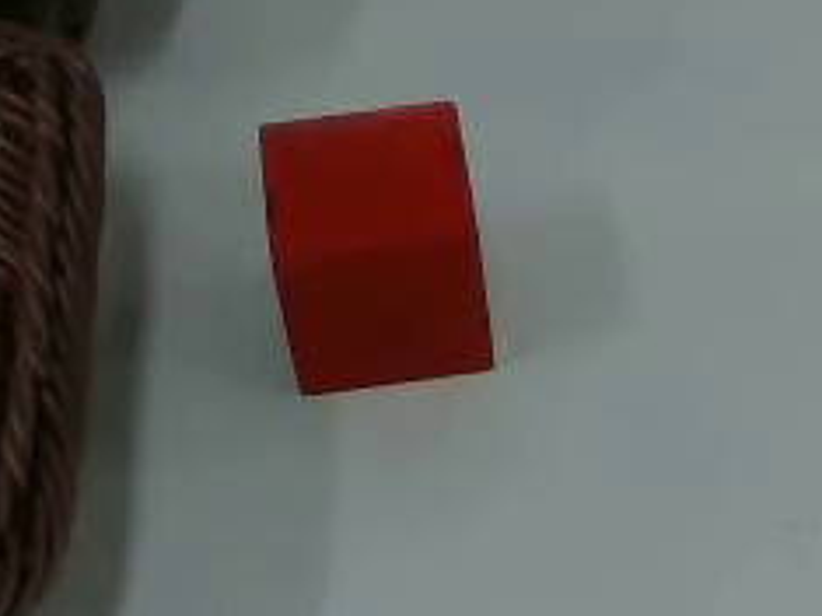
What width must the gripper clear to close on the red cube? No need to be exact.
approx. 48 millimetres

